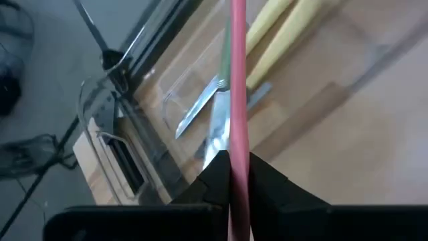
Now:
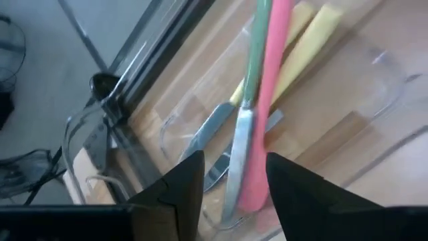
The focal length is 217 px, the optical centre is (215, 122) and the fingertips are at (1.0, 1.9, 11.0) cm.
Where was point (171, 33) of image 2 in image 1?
[172, 17]
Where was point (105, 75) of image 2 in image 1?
[113, 51]
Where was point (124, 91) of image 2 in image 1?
[130, 67]
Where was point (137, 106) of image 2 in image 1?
[142, 81]
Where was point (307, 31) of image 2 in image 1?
[293, 13]
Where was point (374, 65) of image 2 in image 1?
[356, 40]
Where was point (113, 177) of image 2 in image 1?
[121, 138]
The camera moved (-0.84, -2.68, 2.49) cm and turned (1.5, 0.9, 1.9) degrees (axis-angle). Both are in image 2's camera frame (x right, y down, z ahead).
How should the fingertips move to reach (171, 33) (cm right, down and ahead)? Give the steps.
In image 1: (172, 17)
Lens distortion: small
With the camera's turn undone = (172, 17) rotated by (-1.5, -0.9, -1.9) degrees = (166, 25)
Parallax in y = 25 - 33 = -8 px, too small to triangulate
Depth by eye ≈ 24.9 cm
Right of the camera = (x - centre x) * depth / focal length = (171 - 215) * 24.9 / 217 = -5.0 cm
Down from the camera = (y - centre y) * depth / focal length = (33 - 122) * 24.9 / 217 = -10.2 cm
From the fingertips = (right, down, depth) - fingertips = (-5.0, -10.2, 24.9) - (1.0, 1.9, 11.0) = (-6.0, -12.1, 13.9) cm
Between the fingers? no
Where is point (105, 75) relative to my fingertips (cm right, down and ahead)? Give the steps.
In image 1: (113, 51)
Lens distortion: small
With the camera's turn undone = (113, 51) rotated by (-1.5, -0.9, -1.9) degrees = (107, 60)
Parallax in y = 60 - 75 = -15 px
Pixels from centre = 60 - 122 = -62 px
Depth = (focal length * move down - pixels from centre * move ahead) / parallax = (217 * (-2.68) - (-62) * 2.49) / (-15) = (-581.56 - (-154.38)) / (-15) = -427.18 / (-15) = 28.5 cm
Right of the camera = (x - centre x) * depth / focal length = (105 - 215) * 28.5 / 217 = -14.4 cm
Down from the camera = (y - centre y) * depth / focal length = (75 - 122) * 28.5 / 217 = -6.2 cm
From the fingertips = (right, down, depth) - fingertips = (-14.4, -6.2, 28.5) - (1.0, 1.9, 11.0) = (-15.4, -8.1, 17.5) cm
Between the fingers? no
